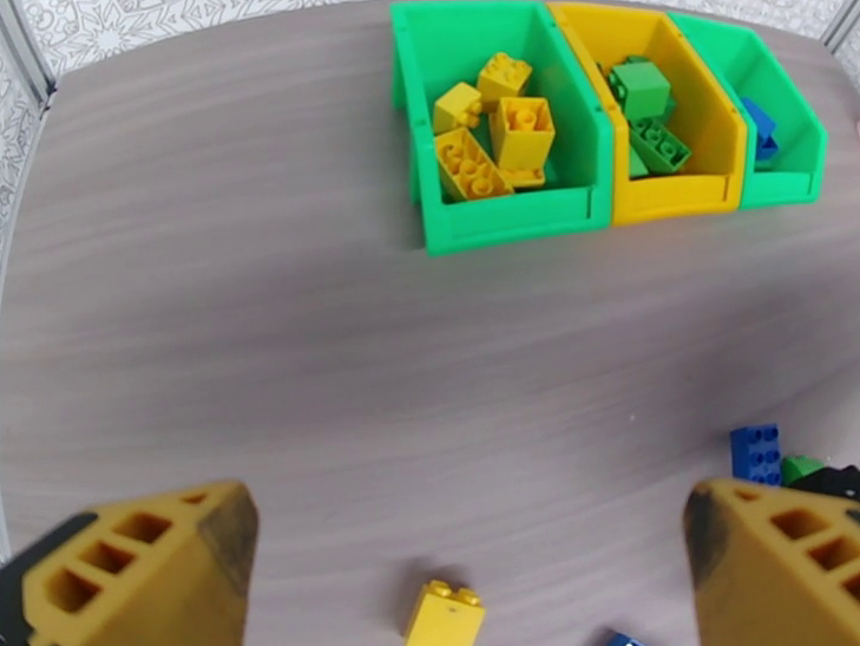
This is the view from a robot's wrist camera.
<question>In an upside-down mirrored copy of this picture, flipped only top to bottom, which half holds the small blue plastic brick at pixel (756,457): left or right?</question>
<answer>Right</answer>
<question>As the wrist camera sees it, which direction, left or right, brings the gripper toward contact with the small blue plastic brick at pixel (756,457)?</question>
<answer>Right</answer>
